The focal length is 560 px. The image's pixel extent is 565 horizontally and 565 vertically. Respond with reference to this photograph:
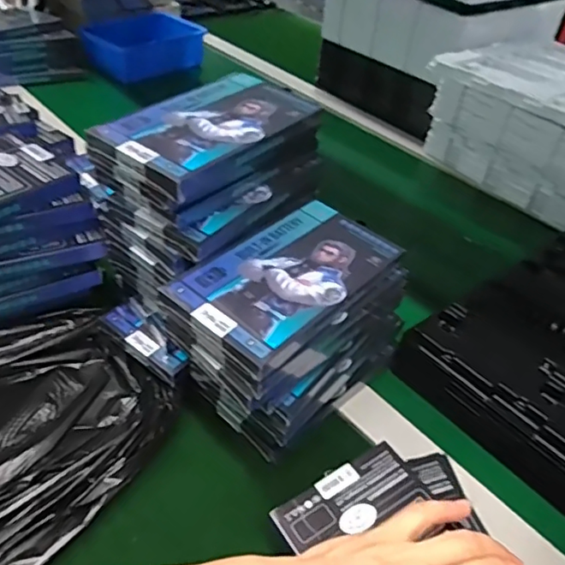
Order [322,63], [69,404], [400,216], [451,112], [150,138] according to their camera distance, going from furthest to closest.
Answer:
[322,63], [400,216], [451,112], [69,404], [150,138]

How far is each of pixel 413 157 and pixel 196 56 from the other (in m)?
0.432

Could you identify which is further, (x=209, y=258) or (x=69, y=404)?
(x=69, y=404)

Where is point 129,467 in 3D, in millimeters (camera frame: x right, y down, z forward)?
(-111, 135, 409)

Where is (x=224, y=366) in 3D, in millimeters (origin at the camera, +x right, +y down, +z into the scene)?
(-38, 56, 372)

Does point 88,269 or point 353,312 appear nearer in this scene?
point 353,312

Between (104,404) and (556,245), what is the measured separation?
1.682 feet

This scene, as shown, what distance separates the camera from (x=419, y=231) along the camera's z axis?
2.981 ft

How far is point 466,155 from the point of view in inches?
32.25

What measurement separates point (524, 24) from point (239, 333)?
2.596 feet

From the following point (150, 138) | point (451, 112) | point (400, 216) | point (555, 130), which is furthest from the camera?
point (400, 216)

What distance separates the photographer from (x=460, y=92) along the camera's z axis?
773mm

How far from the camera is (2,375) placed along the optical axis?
461 millimetres

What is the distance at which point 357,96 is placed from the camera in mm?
1016

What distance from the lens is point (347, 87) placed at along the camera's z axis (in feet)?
3.337

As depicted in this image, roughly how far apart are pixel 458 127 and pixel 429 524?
627 mm

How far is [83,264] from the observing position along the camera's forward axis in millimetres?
482

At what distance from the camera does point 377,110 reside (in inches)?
40.04

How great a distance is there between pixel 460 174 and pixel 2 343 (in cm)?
66.1

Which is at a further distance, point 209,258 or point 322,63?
point 322,63

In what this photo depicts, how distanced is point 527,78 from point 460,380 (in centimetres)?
50.0

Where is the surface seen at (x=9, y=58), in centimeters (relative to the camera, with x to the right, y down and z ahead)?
(-42.8, -35.2, 88.1)

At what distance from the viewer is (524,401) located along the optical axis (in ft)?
1.433
